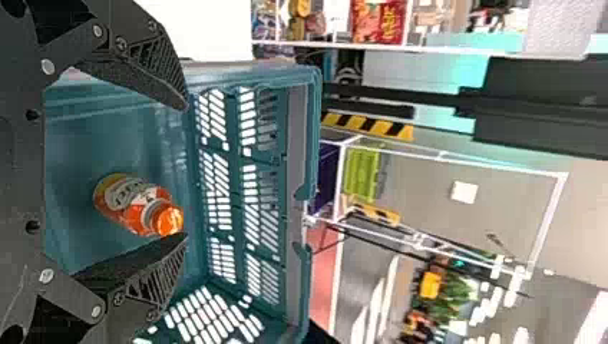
Laying a cloth over one half of the frame, right or left, which half leaves the orange bottle at (x=132, y=201) uncovered?

right

Which side should I shove the orange bottle at (x=132, y=201) from, left or right, so it slides out of the frame across the more distant side edge?

left

